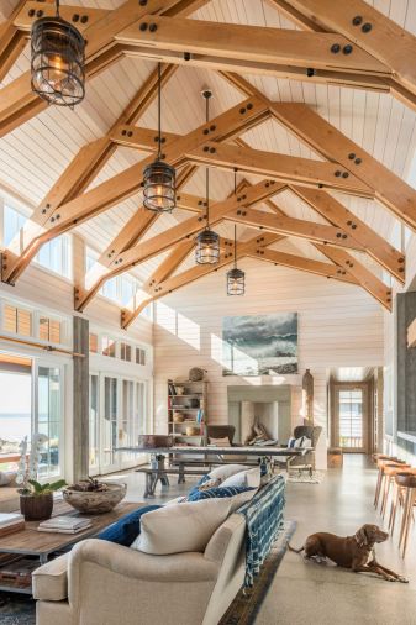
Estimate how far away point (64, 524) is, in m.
3.930
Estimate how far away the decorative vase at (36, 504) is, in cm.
427.7
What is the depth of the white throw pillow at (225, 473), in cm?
497.3
